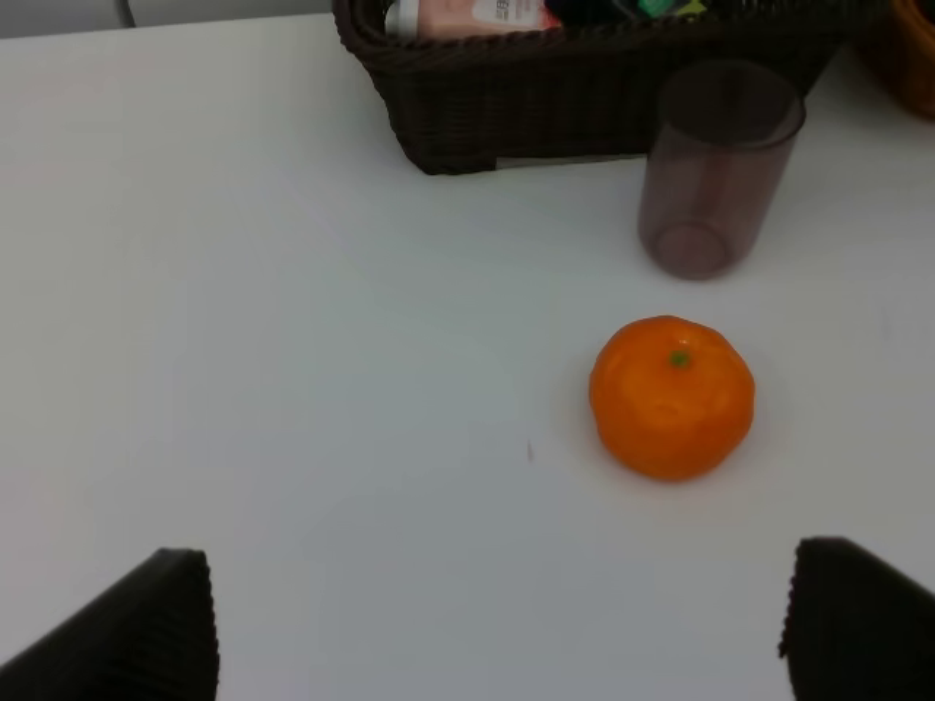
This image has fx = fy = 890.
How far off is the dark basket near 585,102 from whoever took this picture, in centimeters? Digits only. 51.4
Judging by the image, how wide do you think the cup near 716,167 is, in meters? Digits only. 0.066
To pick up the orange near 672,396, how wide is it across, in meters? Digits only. 0.075
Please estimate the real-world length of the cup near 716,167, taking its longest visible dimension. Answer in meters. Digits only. 0.116
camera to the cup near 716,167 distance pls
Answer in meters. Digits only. 0.429
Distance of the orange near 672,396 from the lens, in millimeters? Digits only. 392
